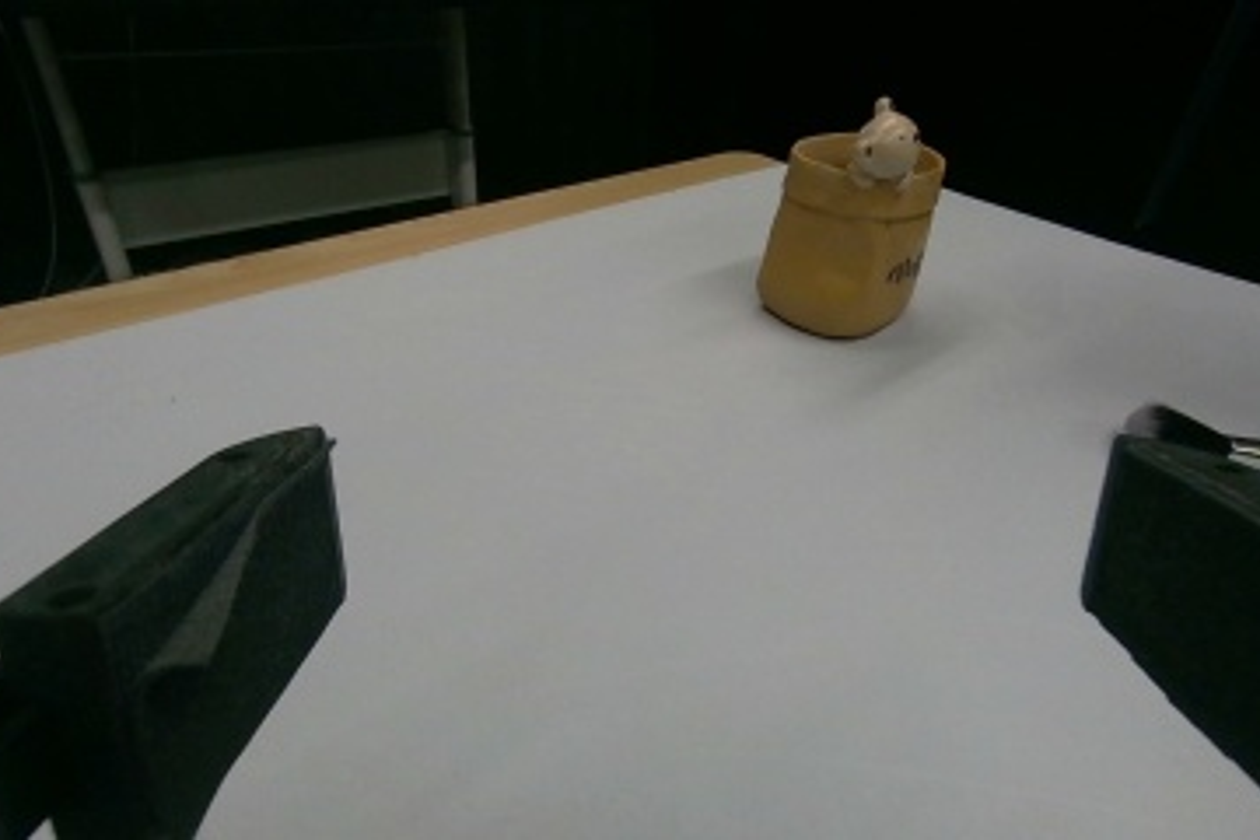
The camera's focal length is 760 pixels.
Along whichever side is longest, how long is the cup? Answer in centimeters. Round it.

11 centimeters

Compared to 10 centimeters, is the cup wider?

no

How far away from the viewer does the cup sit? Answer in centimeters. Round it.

34 centimeters

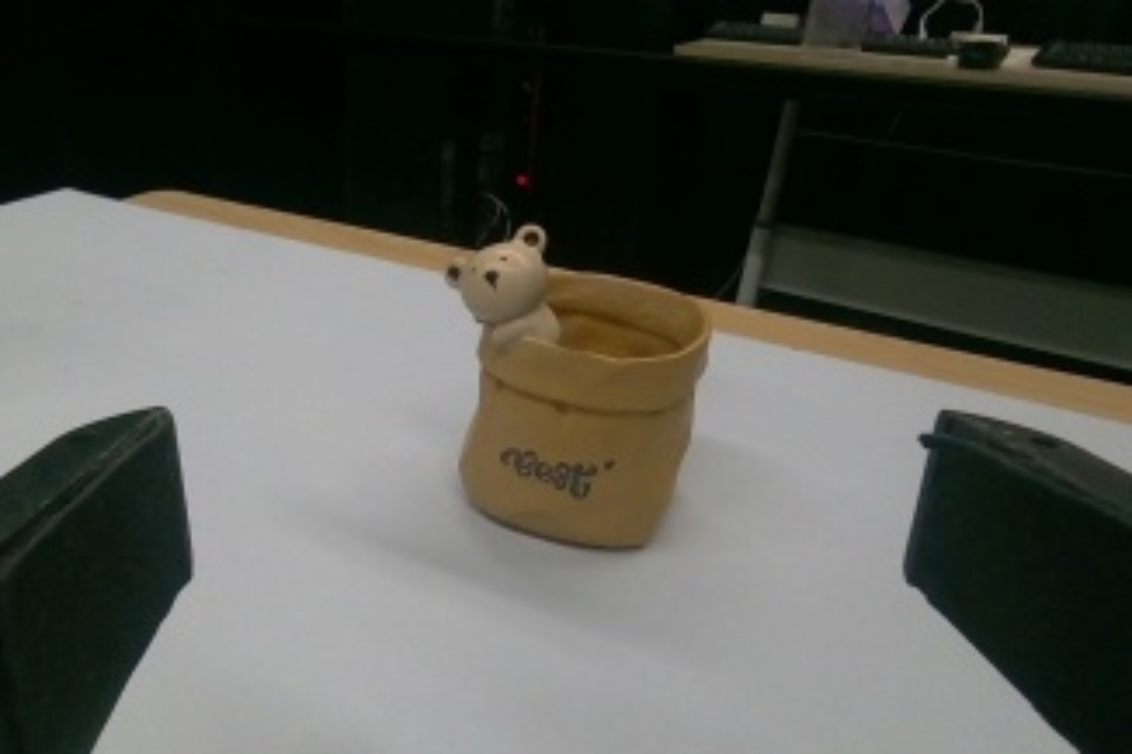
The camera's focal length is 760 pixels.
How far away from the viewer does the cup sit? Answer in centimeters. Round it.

24 centimeters

